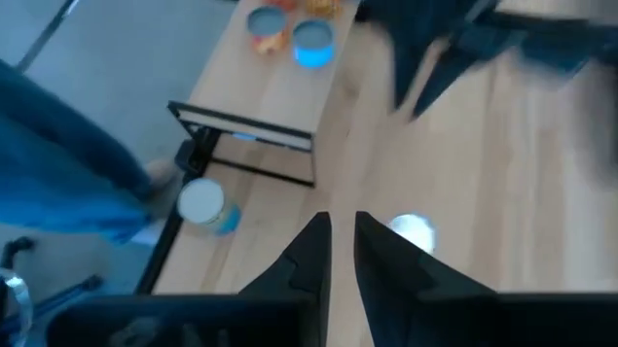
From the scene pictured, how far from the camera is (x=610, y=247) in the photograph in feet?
1.620

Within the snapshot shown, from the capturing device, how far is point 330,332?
0.470 m

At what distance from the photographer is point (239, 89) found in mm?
465

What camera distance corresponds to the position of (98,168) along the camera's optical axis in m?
1.094

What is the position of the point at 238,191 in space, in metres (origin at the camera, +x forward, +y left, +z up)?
(0.563, 0.125, -0.033)

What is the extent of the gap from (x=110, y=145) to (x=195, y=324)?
4.274ft

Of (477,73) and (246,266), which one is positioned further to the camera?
(477,73)

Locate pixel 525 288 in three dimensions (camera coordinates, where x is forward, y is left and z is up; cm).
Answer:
(47.8, -32.9, -17.5)

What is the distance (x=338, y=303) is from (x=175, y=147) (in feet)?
4.304

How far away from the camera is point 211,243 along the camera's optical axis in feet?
1.740

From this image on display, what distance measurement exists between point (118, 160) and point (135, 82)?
2.441 ft

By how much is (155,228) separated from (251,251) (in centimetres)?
96.0

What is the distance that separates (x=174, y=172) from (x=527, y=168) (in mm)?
1392

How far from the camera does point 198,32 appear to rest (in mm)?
1848

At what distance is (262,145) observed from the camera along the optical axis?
59.9 cm

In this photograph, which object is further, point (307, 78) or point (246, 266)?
point (246, 266)

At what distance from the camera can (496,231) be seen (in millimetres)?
513

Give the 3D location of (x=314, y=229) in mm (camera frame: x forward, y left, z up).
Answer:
(87, -2, -15)

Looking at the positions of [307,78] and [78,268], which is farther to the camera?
[78,268]

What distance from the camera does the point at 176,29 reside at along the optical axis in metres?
1.871

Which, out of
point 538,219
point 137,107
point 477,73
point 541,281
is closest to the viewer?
point 541,281

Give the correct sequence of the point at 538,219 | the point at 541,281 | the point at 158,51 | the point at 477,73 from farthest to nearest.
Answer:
1. the point at 158,51
2. the point at 477,73
3. the point at 538,219
4. the point at 541,281

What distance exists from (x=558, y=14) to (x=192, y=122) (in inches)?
30.95
